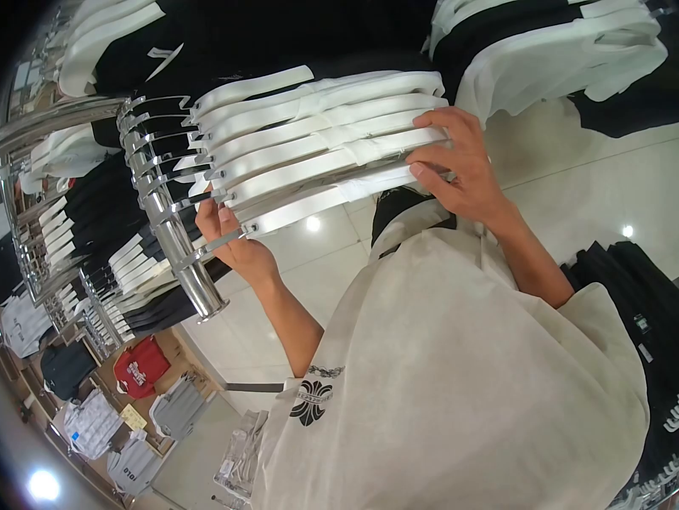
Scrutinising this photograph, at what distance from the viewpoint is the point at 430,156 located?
0.843 feet

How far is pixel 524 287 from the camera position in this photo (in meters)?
0.292

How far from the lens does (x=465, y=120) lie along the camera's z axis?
0.780 ft

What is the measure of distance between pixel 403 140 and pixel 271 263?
20.7 centimetres

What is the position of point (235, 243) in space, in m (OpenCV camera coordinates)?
(-0.110, -0.013, 0.264)

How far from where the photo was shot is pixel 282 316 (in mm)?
336

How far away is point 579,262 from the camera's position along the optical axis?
1031 millimetres

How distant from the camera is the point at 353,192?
0.278m

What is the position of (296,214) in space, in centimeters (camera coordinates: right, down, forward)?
(-4.3, -4.1, 26.0)

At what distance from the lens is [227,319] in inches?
90.59

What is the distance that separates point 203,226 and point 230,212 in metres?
0.041

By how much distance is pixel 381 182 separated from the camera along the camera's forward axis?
27.5 cm

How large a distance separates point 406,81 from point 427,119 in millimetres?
54

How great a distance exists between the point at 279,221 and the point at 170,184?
32.5 centimetres

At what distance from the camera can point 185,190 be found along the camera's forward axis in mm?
413

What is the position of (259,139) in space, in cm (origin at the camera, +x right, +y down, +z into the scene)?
(-8.4, -11.8, 24.3)

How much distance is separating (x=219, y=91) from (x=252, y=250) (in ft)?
0.585
